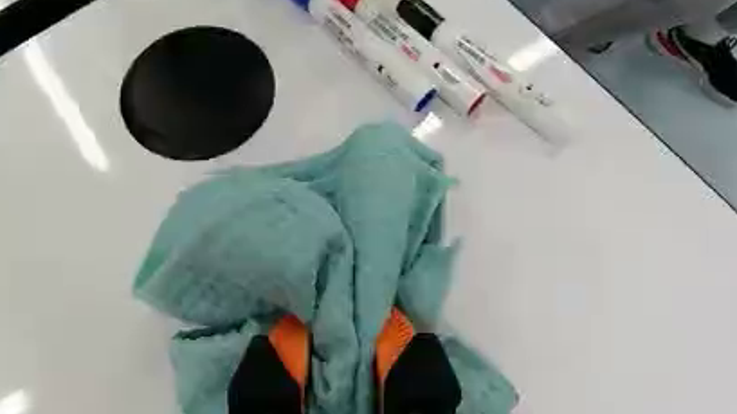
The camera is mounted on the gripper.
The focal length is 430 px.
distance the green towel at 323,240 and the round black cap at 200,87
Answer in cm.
17.1 cm
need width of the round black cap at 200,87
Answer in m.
0.089 m
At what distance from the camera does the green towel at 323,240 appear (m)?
0.130 m
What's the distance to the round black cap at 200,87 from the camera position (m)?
0.251 m
